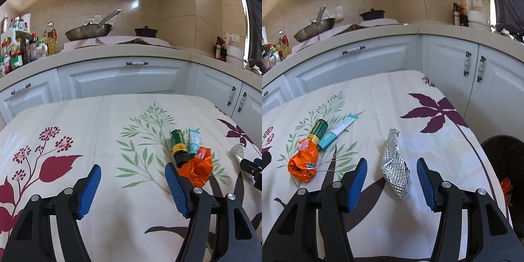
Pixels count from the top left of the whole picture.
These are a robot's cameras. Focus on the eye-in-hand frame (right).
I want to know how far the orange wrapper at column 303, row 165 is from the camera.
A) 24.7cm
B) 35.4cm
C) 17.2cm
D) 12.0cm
D
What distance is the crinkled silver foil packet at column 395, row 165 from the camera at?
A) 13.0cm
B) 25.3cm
A
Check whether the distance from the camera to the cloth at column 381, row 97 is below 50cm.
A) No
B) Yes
B
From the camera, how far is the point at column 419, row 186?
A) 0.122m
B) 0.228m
A
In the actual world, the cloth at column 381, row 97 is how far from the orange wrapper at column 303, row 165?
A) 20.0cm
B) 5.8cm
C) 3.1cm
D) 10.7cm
A
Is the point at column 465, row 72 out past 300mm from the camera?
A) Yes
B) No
A
